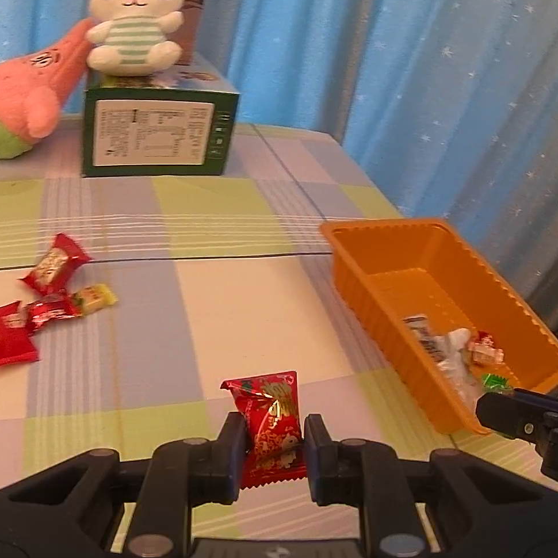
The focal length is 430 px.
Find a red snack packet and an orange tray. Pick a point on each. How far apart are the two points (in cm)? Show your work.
Red snack packet: at (267, 400), depth ≈ 15.6 cm
Orange tray: at (395, 270), depth ≈ 53.8 cm
Difference across the image ≈ 18.2 cm
Depth difference = 53.8 - 15.6 = 38.2 cm
Distance = √(difference across the image² + depth difference²) = √(18.2² + 38.2²) = 42.3 cm
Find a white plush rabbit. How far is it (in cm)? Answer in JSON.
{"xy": [136, 5], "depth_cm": 40.8}
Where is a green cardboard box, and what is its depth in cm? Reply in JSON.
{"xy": [168, 122], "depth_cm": 50.4}
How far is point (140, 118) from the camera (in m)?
0.486
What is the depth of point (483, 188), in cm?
101.4
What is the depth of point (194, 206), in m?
0.526
